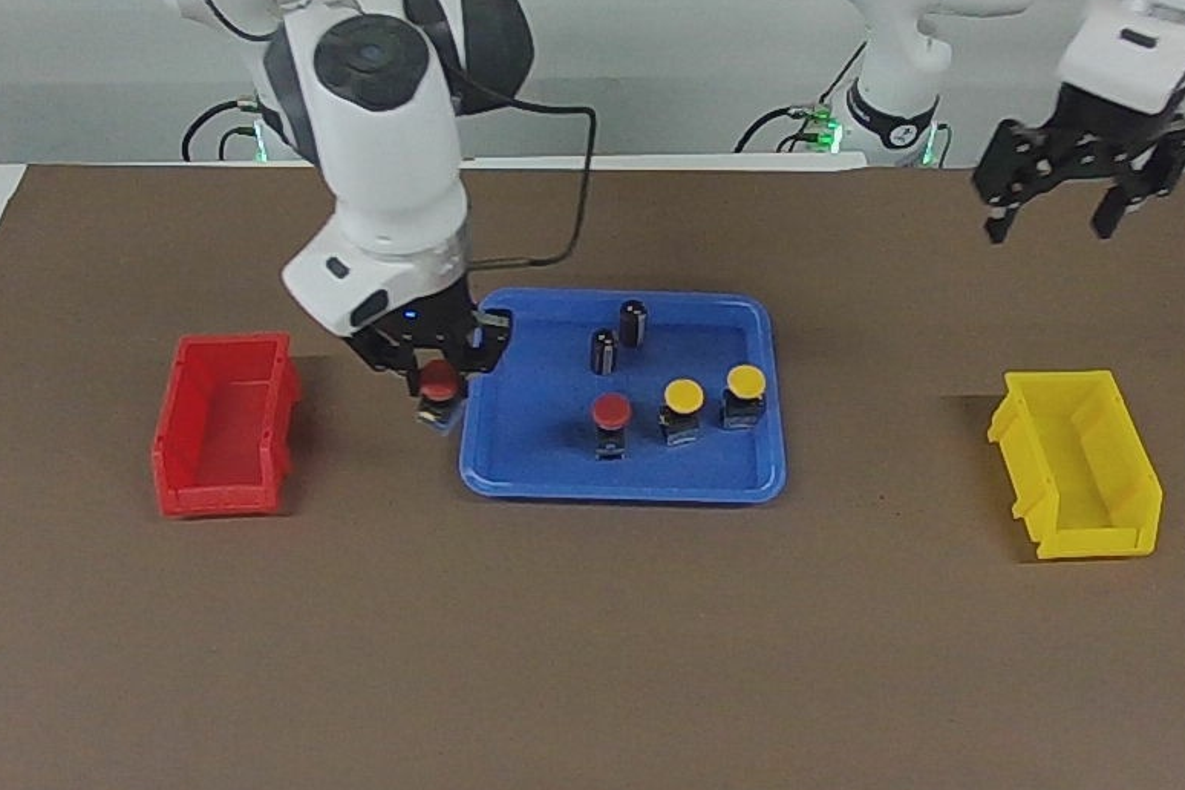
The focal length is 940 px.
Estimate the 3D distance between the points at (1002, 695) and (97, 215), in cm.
115.2
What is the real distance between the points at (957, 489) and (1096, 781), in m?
0.29
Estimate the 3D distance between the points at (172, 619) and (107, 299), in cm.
41.8
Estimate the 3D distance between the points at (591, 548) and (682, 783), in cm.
22.9
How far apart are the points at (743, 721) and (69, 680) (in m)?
0.61
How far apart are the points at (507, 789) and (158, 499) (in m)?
0.44
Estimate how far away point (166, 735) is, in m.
0.82
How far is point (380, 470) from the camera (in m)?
0.98
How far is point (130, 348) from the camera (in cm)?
105.9
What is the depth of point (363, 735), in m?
0.83
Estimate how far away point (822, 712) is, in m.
0.84
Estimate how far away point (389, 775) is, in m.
0.81
